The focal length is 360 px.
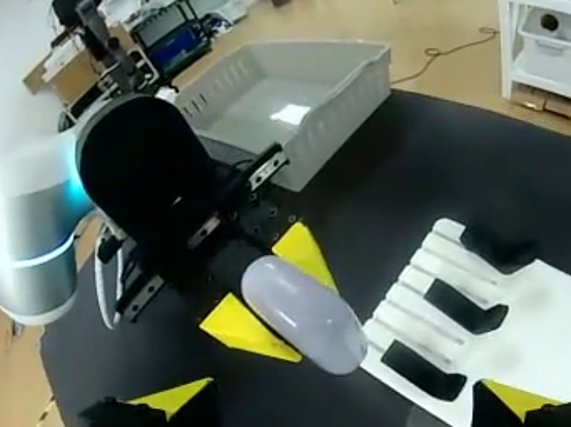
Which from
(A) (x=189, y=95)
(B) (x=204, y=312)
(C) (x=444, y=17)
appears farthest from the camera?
(C) (x=444, y=17)

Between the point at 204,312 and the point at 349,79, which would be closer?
the point at 204,312

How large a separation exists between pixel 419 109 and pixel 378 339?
0.315 m

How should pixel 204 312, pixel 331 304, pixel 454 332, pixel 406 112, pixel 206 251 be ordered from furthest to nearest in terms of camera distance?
pixel 406 112 > pixel 454 332 > pixel 206 251 > pixel 204 312 > pixel 331 304

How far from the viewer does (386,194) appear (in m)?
0.366

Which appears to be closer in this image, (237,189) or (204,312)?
(204,312)

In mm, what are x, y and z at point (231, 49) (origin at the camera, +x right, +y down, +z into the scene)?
(-608, -1657, 3279)

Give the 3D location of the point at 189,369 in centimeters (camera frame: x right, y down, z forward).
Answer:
(-10.6, 15.6, 33.4)

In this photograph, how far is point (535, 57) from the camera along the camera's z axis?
1.169m

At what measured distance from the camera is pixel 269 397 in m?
0.282

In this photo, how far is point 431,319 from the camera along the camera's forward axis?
0.257 meters

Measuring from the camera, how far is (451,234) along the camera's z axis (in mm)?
296

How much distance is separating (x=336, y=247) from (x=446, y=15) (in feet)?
8.696

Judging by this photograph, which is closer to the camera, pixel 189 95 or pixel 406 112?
pixel 406 112

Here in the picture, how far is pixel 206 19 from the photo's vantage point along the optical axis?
370.2cm

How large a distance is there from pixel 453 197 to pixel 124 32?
11.213ft

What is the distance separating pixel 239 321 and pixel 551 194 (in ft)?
1.048

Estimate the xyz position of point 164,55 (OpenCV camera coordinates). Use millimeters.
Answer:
(-1332, -1667, 3318)

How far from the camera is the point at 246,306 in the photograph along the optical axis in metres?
0.149

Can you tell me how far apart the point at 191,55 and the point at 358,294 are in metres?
3.815

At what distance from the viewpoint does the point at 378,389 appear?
248 millimetres

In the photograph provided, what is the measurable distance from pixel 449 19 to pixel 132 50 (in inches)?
107.63

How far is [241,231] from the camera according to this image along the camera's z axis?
0.635 feet
